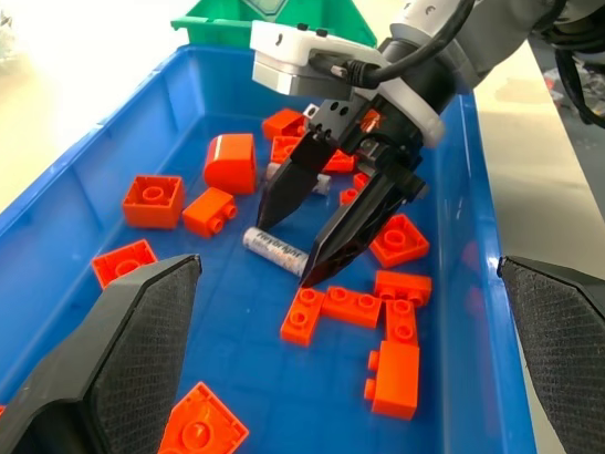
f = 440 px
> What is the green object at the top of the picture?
It is a green plastic container, only part of which is visible.
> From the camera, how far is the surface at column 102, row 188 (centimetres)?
The surface at column 102, row 188 sits about 26.3 cm away.
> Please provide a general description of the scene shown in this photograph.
A dark robotic gripper with two pointed fingers reaches down toward a small white cylinder with dark lettering. Around it are scattered a number of orange toy building bricks, and a green container is visible in the background. Parts of another gripper appear at the left and right edges of the picture.
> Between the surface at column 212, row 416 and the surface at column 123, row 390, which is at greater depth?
the surface at column 212, row 416
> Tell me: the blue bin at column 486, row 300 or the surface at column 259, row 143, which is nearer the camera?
The blue bin at column 486, row 300 is closest.
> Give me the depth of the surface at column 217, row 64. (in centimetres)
35.9 cm from the camera.
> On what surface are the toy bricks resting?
The bottom of a blue plastic bin.
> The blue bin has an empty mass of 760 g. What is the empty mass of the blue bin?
760 g.
